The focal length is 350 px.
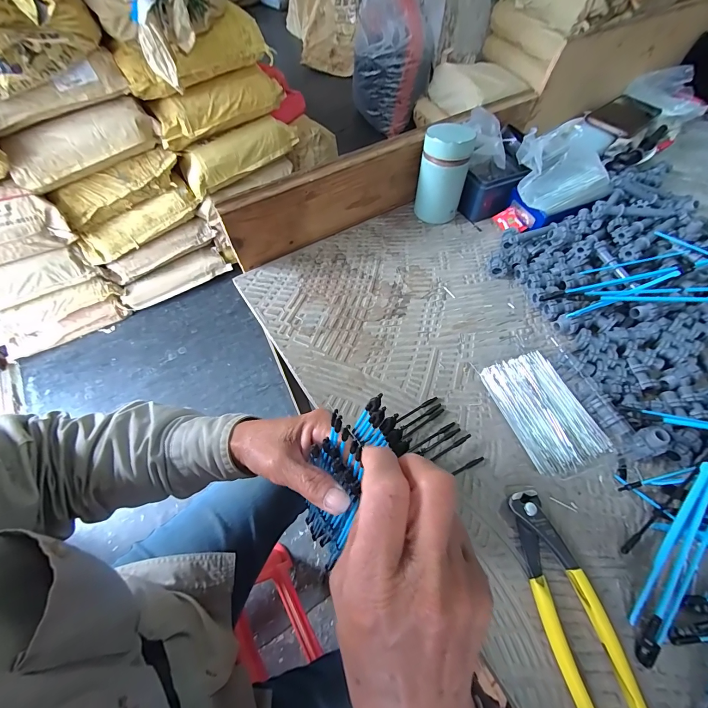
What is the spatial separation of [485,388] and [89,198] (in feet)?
4.196

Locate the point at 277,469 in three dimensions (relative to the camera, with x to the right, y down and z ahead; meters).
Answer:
(-0.053, 0.080, 0.240)

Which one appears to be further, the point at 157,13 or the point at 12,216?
the point at 12,216

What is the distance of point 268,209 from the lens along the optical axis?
429 millimetres

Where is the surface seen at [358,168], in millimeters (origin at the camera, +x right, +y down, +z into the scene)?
(6, -242, 455)

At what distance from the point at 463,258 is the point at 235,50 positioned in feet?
3.413

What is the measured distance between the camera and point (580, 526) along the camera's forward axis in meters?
0.303

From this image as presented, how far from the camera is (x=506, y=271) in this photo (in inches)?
18.21

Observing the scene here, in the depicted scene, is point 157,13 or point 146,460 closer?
point 146,460

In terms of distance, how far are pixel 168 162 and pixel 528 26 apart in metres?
1.791

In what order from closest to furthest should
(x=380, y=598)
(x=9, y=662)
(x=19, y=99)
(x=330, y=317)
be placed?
(x=380, y=598) < (x=9, y=662) < (x=330, y=317) < (x=19, y=99)

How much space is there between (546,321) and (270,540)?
1.626ft

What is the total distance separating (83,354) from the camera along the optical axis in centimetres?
128.3

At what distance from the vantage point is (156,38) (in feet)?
2.806

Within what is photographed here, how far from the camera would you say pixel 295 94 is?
1512mm

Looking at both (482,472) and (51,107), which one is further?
(51,107)

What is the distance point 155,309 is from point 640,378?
150.4cm

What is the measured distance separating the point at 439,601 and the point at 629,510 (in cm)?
27.6

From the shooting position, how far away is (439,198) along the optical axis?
0.501 m

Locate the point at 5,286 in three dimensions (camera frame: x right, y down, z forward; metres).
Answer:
(-1.057, -0.204, 1.057)

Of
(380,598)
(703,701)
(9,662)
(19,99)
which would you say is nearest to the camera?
(380,598)

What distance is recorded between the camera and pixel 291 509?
1.806ft

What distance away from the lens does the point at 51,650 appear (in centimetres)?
18.9
